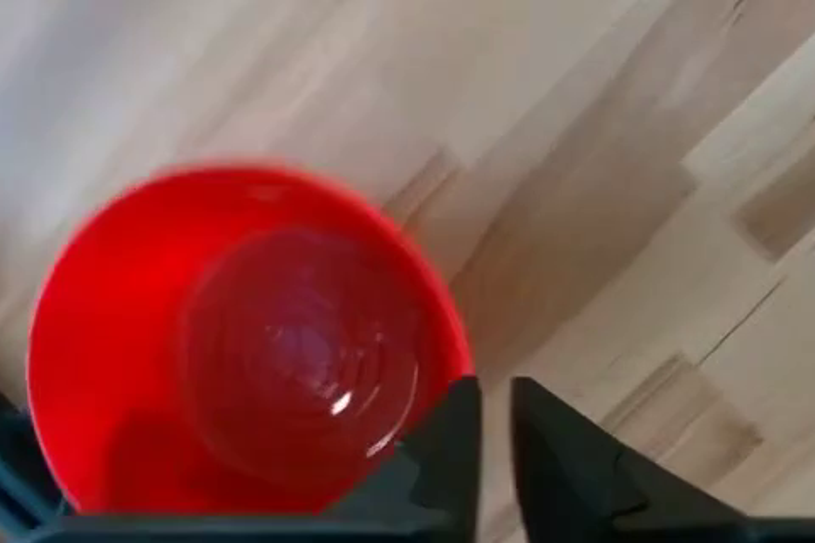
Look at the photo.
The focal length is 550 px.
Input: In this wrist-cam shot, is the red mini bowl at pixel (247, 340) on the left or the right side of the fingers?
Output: left
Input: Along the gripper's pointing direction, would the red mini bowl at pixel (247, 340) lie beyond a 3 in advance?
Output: no
